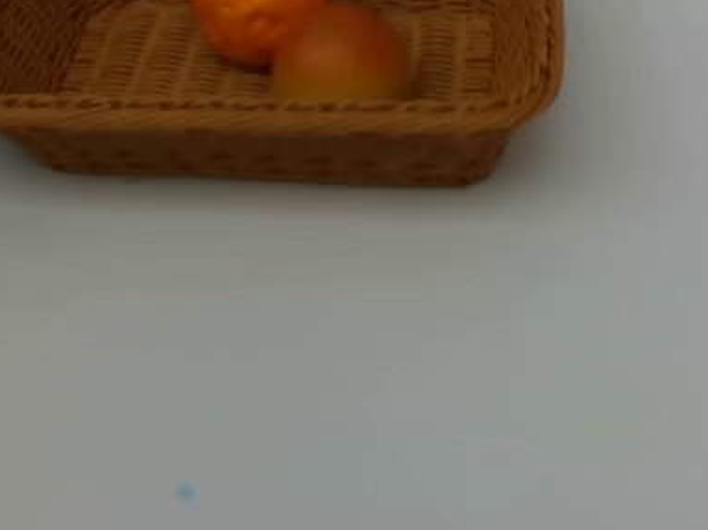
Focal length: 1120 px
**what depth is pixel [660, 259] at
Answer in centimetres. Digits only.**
52.6

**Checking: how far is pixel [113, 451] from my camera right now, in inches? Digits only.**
18.2

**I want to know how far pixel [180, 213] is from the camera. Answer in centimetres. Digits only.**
56.0

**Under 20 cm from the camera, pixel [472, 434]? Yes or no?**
no

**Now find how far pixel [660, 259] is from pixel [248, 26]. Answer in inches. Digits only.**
9.7

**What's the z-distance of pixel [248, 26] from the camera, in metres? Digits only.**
0.602

